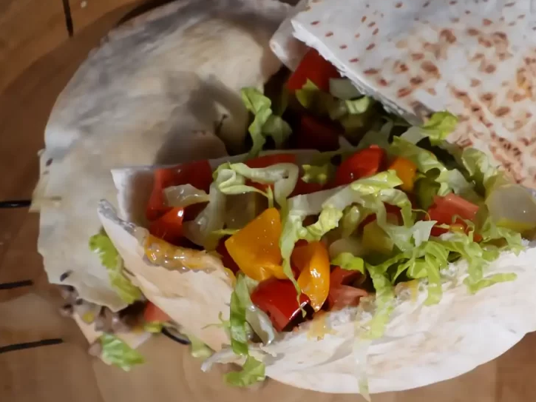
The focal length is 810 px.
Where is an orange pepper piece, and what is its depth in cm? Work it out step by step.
Pixel: (259, 247)
Endpoints: (253, 279), (265, 211)
Apparent size = sqrt((265 - 253)**2 + (279 - 211)**2) = 69 px
True size ~ 2.2 cm
Distance from the camera = focal length * true size / apparent size = 810 * 2.2 / 69 = 25.8 cm
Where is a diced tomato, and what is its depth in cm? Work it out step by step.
Pixel: (174, 178)
Endpoints: (146, 209), (208, 163)
Apparent size = sqrt((208 - 146)**2 + (209 - 163)**2) = 77 px
True size ~ 2.8 cm
Distance from the camera = focal length * true size / apparent size = 810 * 2.8 / 77 = 29.5 cm
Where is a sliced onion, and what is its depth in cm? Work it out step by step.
Pixel: (208, 221)
Endpoints: (199, 245), (219, 192)
Apparent size = sqrt((219 - 199)**2 + (245 - 192)**2) = 57 px
True size ~ 1.9 cm
Distance from the camera = focal length * true size / apparent size = 810 * 1.9 / 57 = 27.0 cm
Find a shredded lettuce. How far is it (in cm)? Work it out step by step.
Pixel: (262, 175)
Endpoints: (214, 177), (297, 181)
Apparent size = sqrt((297 - 214)**2 + (181 - 177)**2) = 83 px
True size ~ 2.8 cm
Distance from the camera = focal length * true size / apparent size = 810 * 2.8 / 83 = 27.3 cm
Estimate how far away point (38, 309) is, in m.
0.34
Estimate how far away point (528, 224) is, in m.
0.27
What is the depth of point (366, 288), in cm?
26.6
